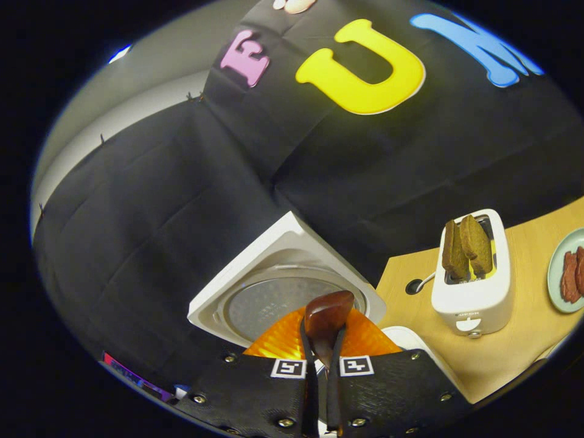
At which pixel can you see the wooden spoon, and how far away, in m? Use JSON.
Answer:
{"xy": [325, 322], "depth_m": 0.091}

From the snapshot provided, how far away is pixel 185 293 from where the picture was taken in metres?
0.74

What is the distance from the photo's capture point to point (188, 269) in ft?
2.53

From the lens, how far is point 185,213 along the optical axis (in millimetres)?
794

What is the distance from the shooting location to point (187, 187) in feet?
2.63

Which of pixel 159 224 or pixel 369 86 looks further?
pixel 159 224

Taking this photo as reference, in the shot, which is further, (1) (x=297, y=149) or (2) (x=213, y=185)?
(2) (x=213, y=185)

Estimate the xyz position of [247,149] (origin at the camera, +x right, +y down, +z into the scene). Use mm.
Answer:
(-199, -336, 783)

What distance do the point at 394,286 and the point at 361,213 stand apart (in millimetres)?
303

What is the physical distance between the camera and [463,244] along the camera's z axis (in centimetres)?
20.9

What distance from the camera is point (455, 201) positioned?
15.82 inches

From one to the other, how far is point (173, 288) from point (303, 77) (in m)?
1.04

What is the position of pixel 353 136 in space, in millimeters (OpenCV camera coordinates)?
(167, -267, 492)

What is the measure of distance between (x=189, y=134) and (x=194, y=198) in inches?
14.17

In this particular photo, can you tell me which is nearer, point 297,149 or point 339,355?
point 339,355

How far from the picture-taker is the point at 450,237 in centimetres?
24.7

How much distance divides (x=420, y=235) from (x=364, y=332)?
595 millimetres

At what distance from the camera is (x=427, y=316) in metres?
0.34
